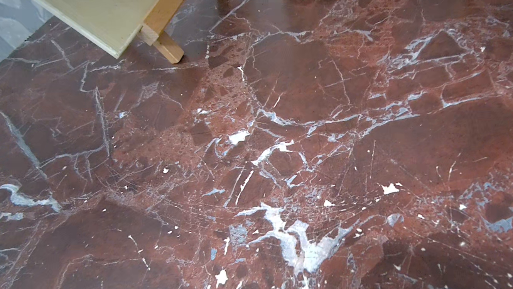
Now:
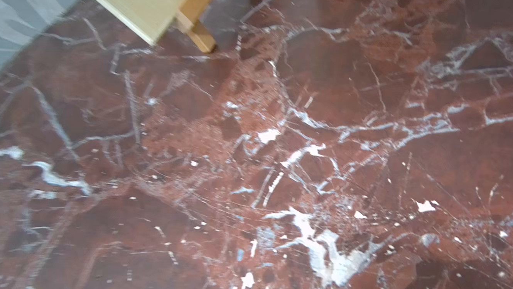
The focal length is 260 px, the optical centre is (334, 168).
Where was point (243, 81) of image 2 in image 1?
[213, 87]
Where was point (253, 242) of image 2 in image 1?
[226, 240]
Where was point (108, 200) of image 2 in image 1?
[79, 215]
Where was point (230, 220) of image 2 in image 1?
[203, 221]
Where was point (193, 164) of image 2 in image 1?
[165, 171]
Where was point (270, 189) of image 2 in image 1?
[241, 188]
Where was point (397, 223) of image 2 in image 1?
[364, 207]
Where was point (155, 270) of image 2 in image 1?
[128, 278]
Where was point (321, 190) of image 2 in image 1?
[290, 184]
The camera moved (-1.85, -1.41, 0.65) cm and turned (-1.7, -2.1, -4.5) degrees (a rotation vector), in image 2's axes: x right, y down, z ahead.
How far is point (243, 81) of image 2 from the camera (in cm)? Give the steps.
Match in image 1: (213, 87)
Lens distortion: small, but non-square pixels can throw off triangulation
Estimated depth: about 30.1 cm
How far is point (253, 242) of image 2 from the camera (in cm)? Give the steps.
Match in image 1: (226, 240)
Lens distortion: small
Corrected for the turn = (226, 240) rotated by (1.7, 2.1, 4.5) degrees = (233, 223)
Disparity in x = 233 - 253 = -20 px
Pixels from centre = 233 - 334 = -101 px
Depth = (focal length * move right - pixels from centre * move ahead) / disparity = (260 * (-1.85) - (-101) * 0.65) / (-20) = (-481 - (-65.65)) / (-20) = -415.35 / (-20) = 20.8 cm
